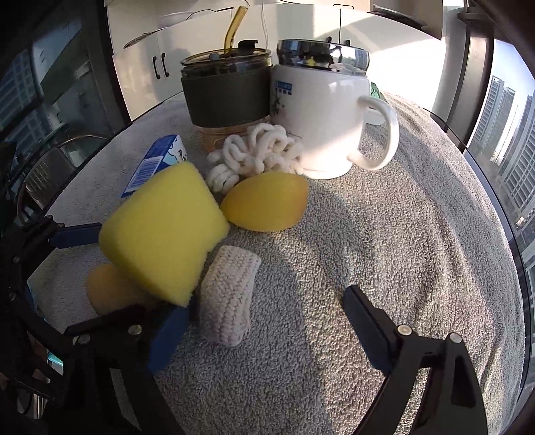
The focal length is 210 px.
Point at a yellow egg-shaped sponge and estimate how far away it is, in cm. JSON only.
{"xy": [264, 206], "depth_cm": 12.1}
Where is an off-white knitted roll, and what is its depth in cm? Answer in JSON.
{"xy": [227, 294], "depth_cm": 9.2}
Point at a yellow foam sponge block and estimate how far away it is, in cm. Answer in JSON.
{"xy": [161, 231], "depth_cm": 7.9}
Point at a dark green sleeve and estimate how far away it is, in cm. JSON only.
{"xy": [227, 97], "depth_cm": 14.0}
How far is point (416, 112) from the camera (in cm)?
34.3
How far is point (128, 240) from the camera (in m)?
0.065
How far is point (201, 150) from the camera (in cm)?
21.5
